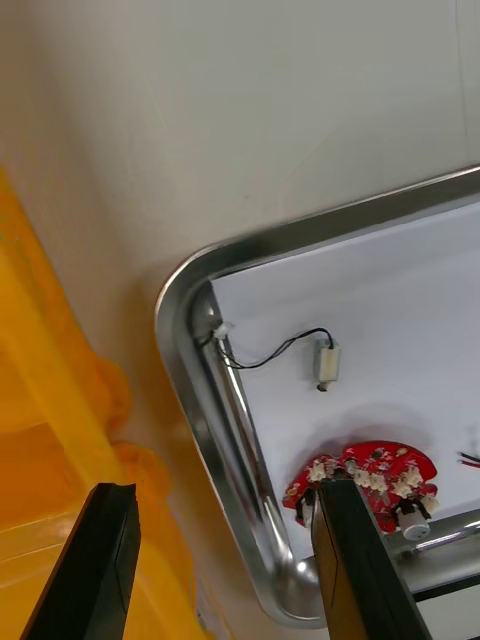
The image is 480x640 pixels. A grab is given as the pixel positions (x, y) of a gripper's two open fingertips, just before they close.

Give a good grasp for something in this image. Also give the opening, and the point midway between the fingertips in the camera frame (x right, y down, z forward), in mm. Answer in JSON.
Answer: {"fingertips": [[294, 363], [352, 361]], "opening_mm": 32, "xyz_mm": [51, 28, 214]}

